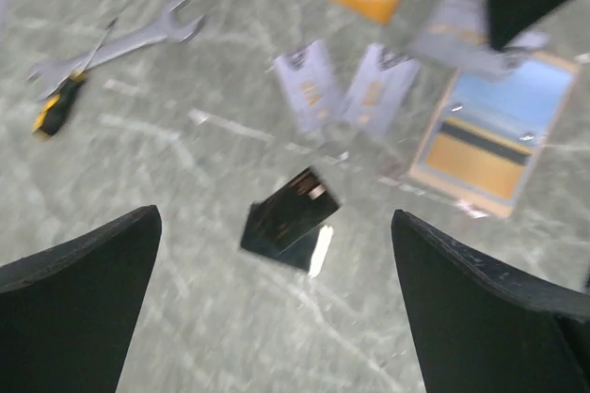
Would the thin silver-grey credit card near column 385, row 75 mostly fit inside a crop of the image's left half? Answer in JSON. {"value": "no"}
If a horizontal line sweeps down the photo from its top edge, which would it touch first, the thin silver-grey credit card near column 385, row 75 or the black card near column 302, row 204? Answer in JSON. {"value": "the thin silver-grey credit card"}
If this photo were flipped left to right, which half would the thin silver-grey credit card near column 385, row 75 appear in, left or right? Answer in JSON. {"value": "left"}
